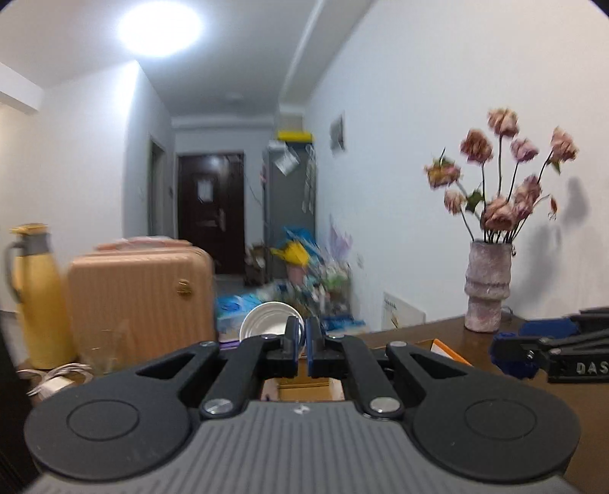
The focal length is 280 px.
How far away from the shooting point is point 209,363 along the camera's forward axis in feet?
0.274

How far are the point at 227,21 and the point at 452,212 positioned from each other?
7.765ft

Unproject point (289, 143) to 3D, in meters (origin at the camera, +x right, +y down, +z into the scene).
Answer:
(-0.169, -1.270, 3.112)

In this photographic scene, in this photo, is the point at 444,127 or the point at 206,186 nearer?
the point at 444,127

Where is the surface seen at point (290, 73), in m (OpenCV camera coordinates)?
(-0.137, -1.947, 2.624)

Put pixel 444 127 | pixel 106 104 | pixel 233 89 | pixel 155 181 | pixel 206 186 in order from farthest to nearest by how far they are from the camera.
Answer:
pixel 206 186 > pixel 155 181 > pixel 233 89 > pixel 106 104 > pixel 444 127

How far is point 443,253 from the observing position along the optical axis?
1130 millimetres

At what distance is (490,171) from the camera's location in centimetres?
81.7

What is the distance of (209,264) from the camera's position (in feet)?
1.600

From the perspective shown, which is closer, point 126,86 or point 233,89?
point 126,86

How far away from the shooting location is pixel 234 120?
4241 millimetres

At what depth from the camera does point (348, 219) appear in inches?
87.72

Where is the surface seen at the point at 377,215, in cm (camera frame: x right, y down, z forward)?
(46.7, -23.9, 174.6)

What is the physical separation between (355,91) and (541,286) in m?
1.848

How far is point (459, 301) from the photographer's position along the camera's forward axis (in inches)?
40.49

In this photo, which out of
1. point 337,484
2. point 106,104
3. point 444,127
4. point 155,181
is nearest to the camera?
point 337,484

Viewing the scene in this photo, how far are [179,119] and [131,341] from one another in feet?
15.101

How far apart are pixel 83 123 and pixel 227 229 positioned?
2.959 m

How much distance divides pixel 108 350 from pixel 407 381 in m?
0.513

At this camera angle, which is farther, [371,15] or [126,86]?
[126,86]

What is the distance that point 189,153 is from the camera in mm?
4355

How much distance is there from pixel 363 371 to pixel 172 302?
455 mm

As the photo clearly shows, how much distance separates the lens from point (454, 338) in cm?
62.8
